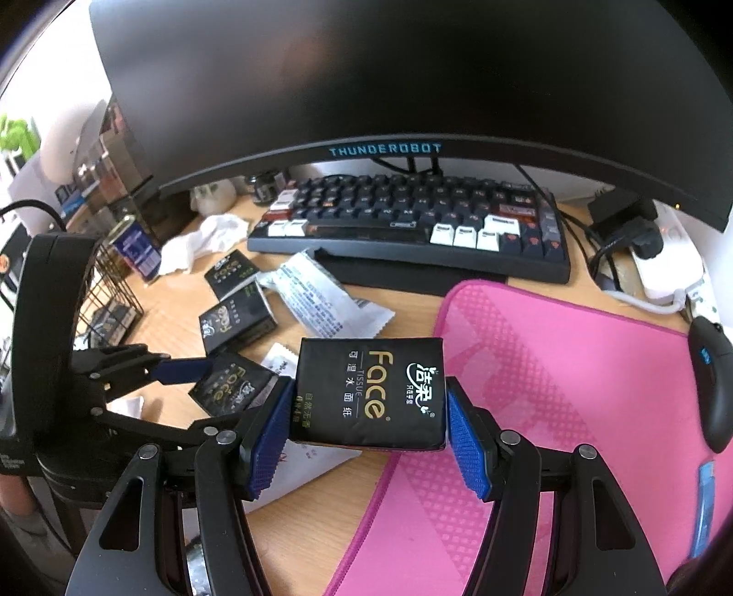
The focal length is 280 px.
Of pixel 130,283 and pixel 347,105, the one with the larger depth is pixel 130,283.
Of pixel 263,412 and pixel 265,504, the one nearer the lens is pixel 263,412.
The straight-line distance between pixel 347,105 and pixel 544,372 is 8.2 in.
